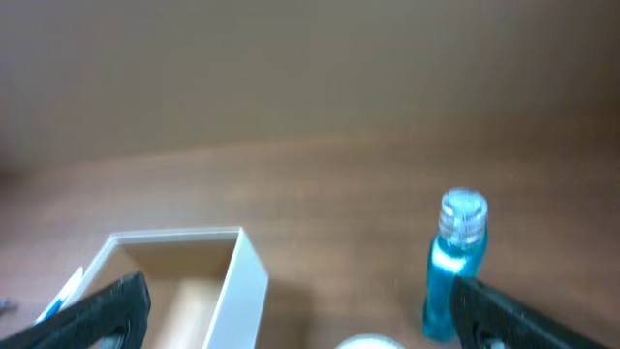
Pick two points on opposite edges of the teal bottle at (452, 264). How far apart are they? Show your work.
True size ≈ 3.8 cm
Edges: (428, 259), (477, 271)
Size in the image = √((477 − 428)² + (271 − 259)²) = 50 px
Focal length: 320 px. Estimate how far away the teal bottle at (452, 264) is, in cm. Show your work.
Depth = focal length × true size ÷ size in the image = 320 × 3.8 ÷ 50 = 24.3 cm
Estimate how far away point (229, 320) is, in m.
0.31
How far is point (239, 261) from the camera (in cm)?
33.9
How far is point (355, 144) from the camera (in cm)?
60.8
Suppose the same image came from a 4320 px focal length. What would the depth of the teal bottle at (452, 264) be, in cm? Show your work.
Depth = focal length × true size ÷ size in the image = 4320 × 3.8 ÷ 50 = 328.3 cm
